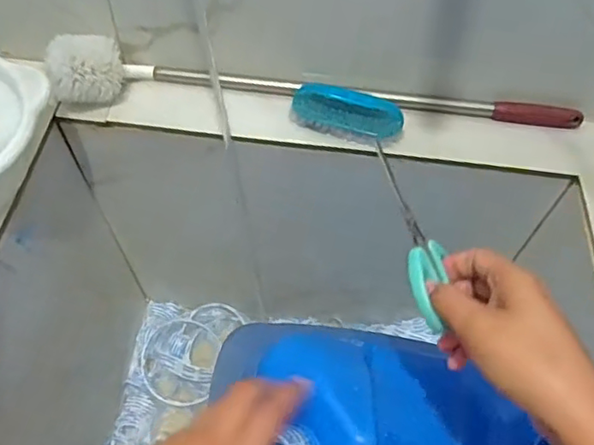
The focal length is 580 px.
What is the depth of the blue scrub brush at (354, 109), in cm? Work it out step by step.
Opposite edges: (292, 98), (403, 126)
Physical span across the line of sight ≈ 12.7 cm
Span in the image = √((403 − 292)² + (126 − 98)²) = 114 px
Distance from the camera = focal length × physical span ÷ span in the image = 580 × 12.7 ÷ 114 = 64.6 cm
